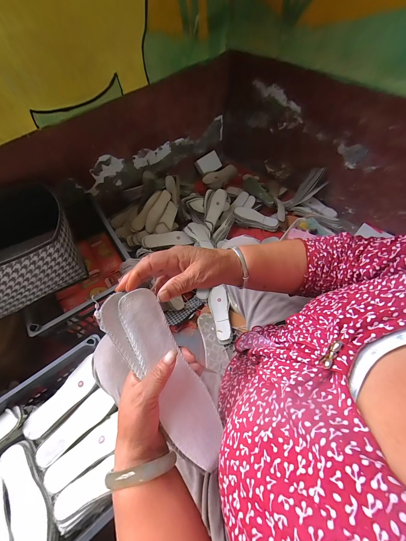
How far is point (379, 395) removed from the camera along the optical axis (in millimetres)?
158

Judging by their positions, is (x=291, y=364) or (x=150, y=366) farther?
(x=150, y=366)

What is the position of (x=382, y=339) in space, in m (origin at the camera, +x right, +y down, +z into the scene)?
(0.151, 0.058, 0.185)

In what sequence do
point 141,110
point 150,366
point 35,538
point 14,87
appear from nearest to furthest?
point 150,366
point 35,538
point 14,87
point 141,110

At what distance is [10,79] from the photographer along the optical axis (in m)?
0.64

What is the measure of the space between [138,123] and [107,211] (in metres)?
0.44

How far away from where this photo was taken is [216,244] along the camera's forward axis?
98.3cm

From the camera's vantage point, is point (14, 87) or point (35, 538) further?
point (14, 87)

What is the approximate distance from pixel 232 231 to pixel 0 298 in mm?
898

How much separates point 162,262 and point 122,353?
0.12 meters

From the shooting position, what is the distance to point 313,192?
107.8 cm

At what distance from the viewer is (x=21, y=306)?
627 mm

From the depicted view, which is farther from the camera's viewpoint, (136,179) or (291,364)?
(136,179)

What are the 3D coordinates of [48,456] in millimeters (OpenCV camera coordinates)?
(-361, 435, 512)

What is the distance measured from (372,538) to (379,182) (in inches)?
44.96

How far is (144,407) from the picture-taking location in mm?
226

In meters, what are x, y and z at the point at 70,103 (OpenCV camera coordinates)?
(-0.467, -0.590, 0.771)

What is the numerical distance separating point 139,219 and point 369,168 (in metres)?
1.02

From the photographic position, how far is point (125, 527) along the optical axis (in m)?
0.20

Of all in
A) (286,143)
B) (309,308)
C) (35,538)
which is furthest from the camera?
(286,143)

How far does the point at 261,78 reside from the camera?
0.98m

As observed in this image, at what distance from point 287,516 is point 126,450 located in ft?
0.52

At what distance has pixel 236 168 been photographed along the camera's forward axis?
136.9 centimetres
